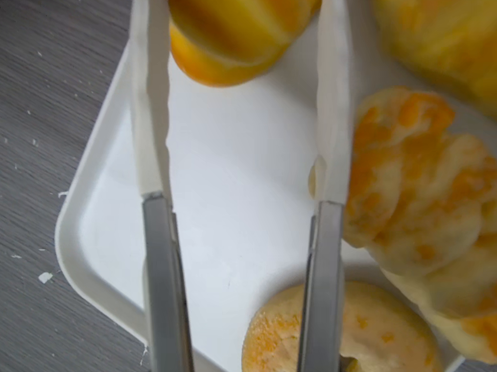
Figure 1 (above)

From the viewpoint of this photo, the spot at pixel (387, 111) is 12 cm away.
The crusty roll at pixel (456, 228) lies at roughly 12 cm from the camera.
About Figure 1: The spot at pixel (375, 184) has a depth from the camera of 12 cm.
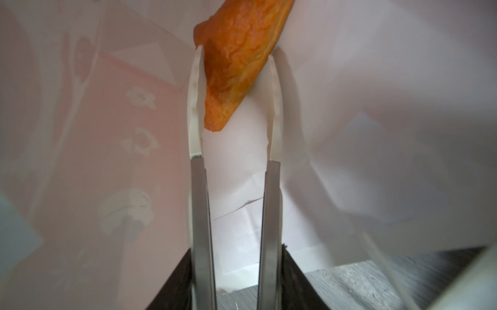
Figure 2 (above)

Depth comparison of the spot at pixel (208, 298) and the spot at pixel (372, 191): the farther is the spot at pixel (372, 191).
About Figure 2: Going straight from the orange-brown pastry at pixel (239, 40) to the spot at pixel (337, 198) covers 13 cm.
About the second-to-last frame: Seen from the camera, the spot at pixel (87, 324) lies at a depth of 22 cm.
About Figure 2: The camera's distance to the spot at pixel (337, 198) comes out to 13 cm.
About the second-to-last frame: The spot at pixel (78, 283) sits 20 cm from the camera.
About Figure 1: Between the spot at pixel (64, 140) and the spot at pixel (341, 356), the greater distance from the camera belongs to the spot at pixel (64, 140).
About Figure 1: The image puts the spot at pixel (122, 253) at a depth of 20 cm.
